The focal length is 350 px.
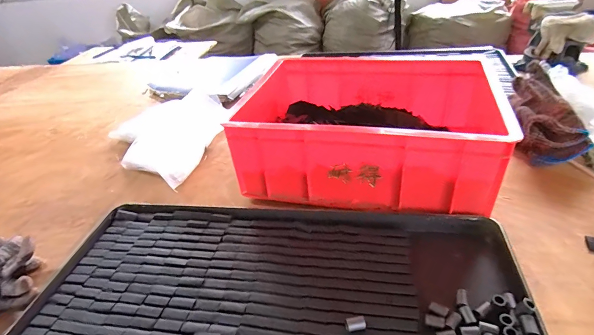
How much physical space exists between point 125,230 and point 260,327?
0.29 meters

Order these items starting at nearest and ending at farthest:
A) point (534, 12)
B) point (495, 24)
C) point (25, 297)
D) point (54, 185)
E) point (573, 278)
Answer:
point (573, 278) → point (25, 297) → point (54, 185) → point (534, 12) → point (495, 24)

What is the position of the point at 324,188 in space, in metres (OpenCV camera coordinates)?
(0.044, 0.033, 0.549)

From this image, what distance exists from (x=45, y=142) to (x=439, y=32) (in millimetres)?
2187

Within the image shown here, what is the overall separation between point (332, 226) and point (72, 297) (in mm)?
362

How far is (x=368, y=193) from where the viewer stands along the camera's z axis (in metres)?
0.54

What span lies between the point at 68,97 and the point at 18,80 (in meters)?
0.41

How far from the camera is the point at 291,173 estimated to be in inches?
21.76

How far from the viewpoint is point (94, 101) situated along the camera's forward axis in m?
1.04

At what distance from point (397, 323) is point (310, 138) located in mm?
258

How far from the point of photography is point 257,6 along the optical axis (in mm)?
2422

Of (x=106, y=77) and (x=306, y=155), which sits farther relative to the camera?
(x=106, y=77)

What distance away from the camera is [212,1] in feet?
8.41

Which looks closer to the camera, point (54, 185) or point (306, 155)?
point (306, 155)

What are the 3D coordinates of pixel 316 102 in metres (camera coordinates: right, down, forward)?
(0.042, -0.138, 0.747)

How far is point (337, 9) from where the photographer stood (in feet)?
7.62

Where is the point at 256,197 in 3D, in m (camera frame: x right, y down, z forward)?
(-0.069, 0.050, 0.600)

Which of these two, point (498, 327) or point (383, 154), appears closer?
point (498, 327)

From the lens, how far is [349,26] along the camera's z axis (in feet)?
7.43

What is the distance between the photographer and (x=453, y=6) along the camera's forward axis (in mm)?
2238

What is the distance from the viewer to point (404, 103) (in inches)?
27.70

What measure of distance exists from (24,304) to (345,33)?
2.21 m

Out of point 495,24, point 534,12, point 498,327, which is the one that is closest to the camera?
point 498,327
